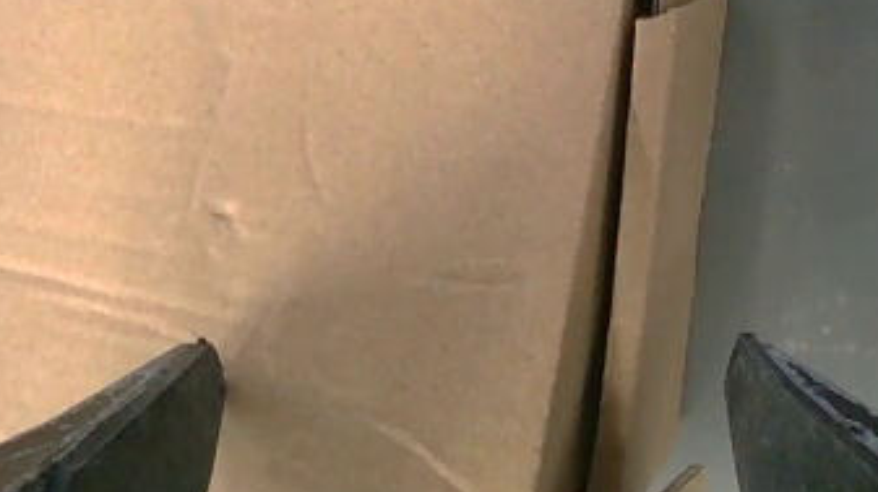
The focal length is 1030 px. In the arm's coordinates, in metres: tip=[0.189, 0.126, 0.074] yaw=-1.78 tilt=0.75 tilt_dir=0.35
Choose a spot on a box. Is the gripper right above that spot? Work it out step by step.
Box: pixel (11, 160)
Spot straight below the gripper: (474, 360)
Offset right in the image ≈ -0.083 m
Offset up in the image ≈ 0.023 m
Image right, in the arm's axes = (cos(yaw), sin(yaw)) = (cos(-1.78), sin(-1.78)) = (-0.208, -0.978)
Image up, in the arm's axes = (-sin(yaw), cos(yaw)) = (0.978, -0.208)
Move = offset right × image right + offset up × image up = -0.083 × (-0.208, -0.978) + 0.023 × (0.978, -0.208) = (0.040, 0.076) m
Goal = tip + move = (0.189, 0.126) + (0.040, 0.076) = (0.229, 0.202) m
Length of the move = √(0.040² + 0.076²) = 0.086 m
Lined up (within 0.02 m)? 0.086 ≥ 0.02, so no
